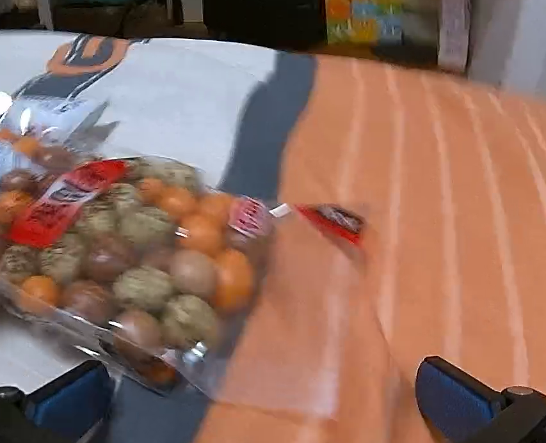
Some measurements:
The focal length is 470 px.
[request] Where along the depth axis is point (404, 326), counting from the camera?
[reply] 6.7 inches
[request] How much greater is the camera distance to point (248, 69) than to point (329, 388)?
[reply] 7.4 inches
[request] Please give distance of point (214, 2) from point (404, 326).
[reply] 53.0 inches
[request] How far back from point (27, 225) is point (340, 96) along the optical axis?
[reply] 6.1 inches
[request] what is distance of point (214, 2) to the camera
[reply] 51.4 inches
